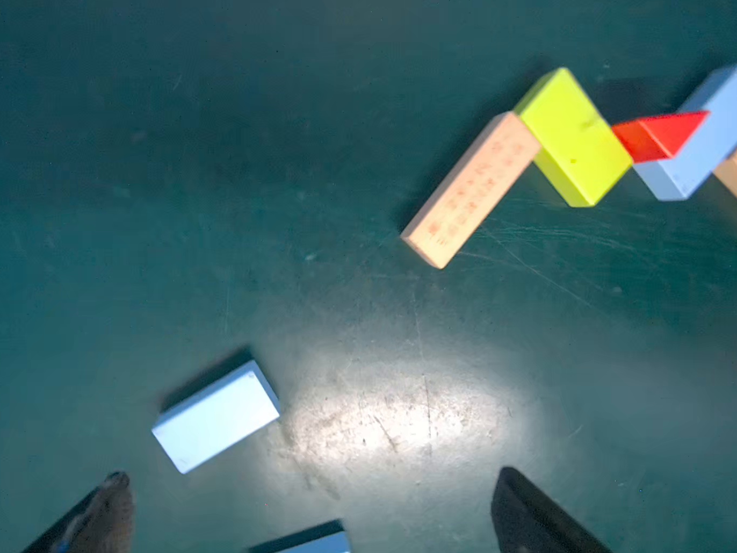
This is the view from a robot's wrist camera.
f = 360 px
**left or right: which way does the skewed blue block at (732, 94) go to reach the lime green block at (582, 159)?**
left

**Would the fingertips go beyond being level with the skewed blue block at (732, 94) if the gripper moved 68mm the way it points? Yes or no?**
no

